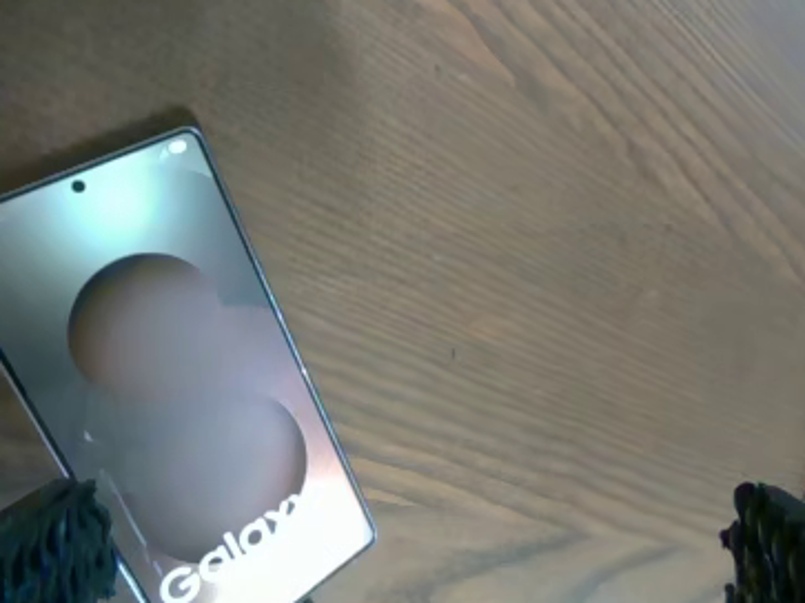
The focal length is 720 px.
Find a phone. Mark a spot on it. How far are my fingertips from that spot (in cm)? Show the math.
Where the fingertips would meet: pixel (429, 524), depth ≈ 9.5 cm
Phone: pixel (103, 269), depth ≈ 20.4 cm
Ahead = object depth - fingertip depth = 20.4 - 9.5 = 10.9 cm
Right of the fingertips ≈ -9.4 cm
Down from the fingertips ≈ -3.4 cm
Distance = √(ahead² + right² + down²) = √(10.9² + (-9.4)² + (-3.4)²) = 14.8 cm
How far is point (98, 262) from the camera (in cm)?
20.4
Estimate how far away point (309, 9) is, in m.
0.251
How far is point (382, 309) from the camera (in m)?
0.276
